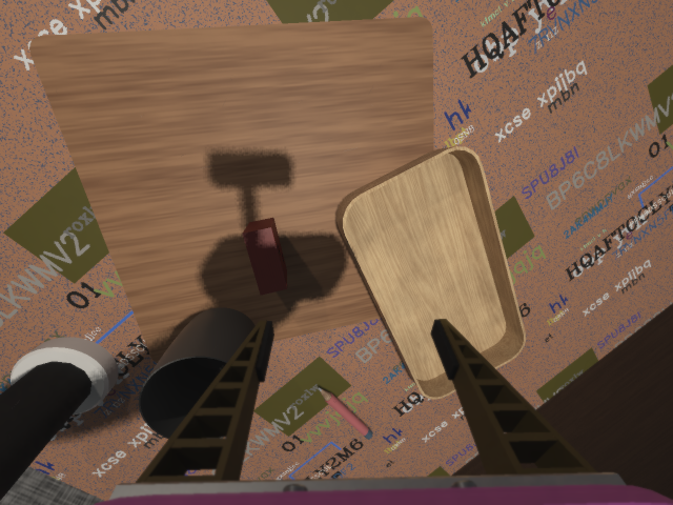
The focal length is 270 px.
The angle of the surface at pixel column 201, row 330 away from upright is 2 deg.
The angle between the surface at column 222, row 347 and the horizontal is 89 deg.
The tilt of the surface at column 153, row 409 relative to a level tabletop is 90 deg.
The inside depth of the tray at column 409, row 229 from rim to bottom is 3.2 cm.
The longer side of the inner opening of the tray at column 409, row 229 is 30.7 cm.
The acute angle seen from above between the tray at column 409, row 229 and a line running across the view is 64 deg.
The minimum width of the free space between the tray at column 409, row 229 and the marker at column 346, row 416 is 10.2 cm.
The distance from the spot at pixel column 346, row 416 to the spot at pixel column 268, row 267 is 27.1 cm.
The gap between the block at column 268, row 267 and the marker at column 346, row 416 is 17.9 cm.
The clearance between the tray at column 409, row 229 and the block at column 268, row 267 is 7.0 cm.
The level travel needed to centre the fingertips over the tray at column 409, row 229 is 18.2 cm.
